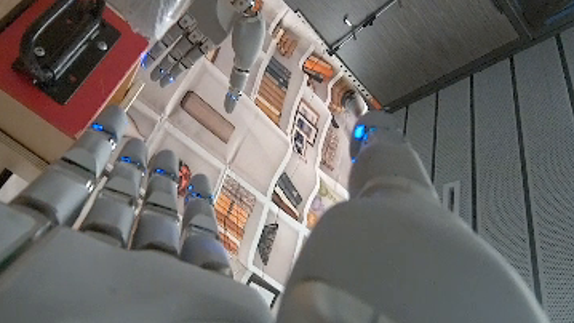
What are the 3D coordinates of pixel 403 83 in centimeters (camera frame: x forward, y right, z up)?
(251.2, 74.0, 47.2)

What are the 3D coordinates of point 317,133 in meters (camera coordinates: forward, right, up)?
(1.211, 0.090, 0.086)

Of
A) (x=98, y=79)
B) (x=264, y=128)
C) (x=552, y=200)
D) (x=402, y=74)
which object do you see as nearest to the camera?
(x=98, y=79)

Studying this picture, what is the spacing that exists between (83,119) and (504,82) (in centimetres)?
226.9

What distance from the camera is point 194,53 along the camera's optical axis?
1.547 feet

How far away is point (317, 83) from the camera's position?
1.29 m

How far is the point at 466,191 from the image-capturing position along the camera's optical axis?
1867mm

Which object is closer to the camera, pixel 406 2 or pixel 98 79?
pixel 98 79

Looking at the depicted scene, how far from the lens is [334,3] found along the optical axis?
2238 mm

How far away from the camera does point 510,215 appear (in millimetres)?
1642

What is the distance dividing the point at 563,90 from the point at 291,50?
1327 mm

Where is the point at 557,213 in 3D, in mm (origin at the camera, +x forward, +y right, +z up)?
(1525, 988, -181)

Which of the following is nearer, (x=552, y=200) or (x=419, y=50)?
(x=552, y=200)

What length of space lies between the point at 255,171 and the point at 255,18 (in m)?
0.58

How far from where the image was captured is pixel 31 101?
0.792 feet

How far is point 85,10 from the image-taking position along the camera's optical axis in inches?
10.97

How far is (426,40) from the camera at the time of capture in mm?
2256

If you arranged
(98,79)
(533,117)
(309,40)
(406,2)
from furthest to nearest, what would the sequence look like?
(406,2) → (533,117) → (309,40) → (98,79)

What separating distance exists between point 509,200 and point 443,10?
1.01 metres

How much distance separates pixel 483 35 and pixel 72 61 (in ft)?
7.60

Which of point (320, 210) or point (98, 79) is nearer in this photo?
point (98, 79)

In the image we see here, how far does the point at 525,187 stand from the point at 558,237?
25.8cm

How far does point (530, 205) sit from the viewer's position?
1612mm
